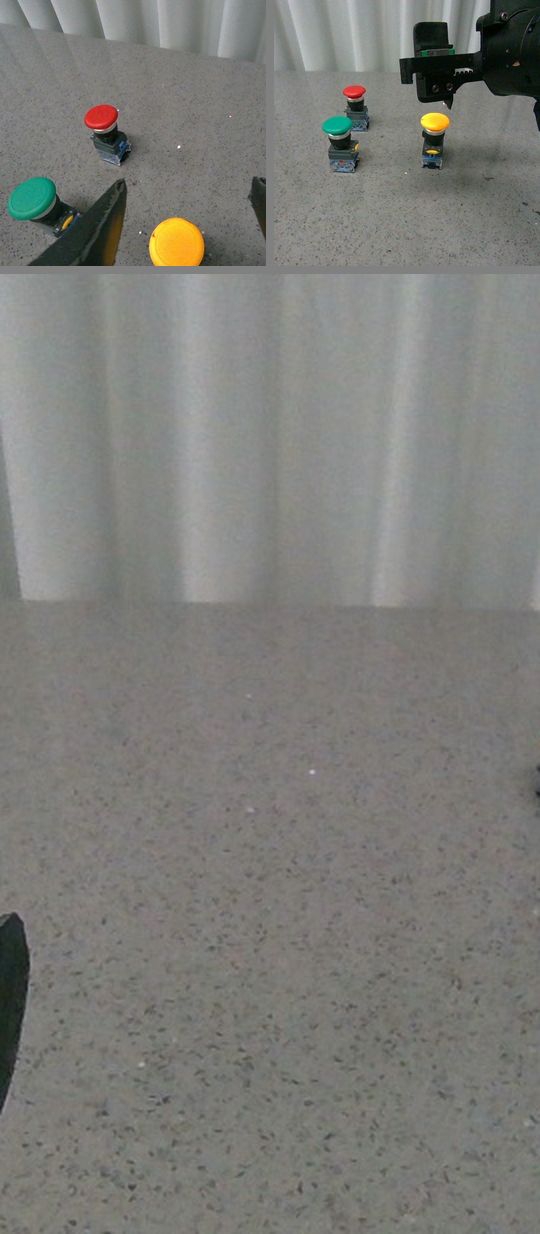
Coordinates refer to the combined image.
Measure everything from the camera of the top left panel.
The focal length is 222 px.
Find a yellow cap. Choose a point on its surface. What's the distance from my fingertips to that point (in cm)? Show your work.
Where the fingertips would meet: pixel (181, 185), depth ≈ 10.0 cm
Yellow cap: pixel (177, 242), depth ≈ 14.9 cm
Forward = object depth - fingertip depth = 14.9 - 10.0 = 4.9 cm
Right of the fingertips ≈ 0.2 cm
Down from the fingertips ≈ 5.0 cm
Total distance = sqrt(forward^2 + right^2 + down^2) = sqrt(4.9^2 + 0.2^2 + 5.0^2) = 7.0 cm
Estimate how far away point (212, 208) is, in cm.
24.4
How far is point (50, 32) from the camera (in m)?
0.62
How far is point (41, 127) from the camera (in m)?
0.35
